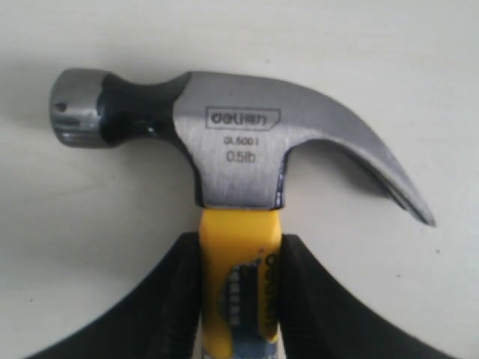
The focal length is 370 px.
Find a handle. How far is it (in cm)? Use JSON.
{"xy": [240, 241], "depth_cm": 9.3}
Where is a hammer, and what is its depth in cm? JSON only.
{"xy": [236, 125], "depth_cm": 8.6}
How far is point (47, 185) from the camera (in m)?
0.124
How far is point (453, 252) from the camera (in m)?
0.128
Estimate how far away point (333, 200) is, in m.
0.126
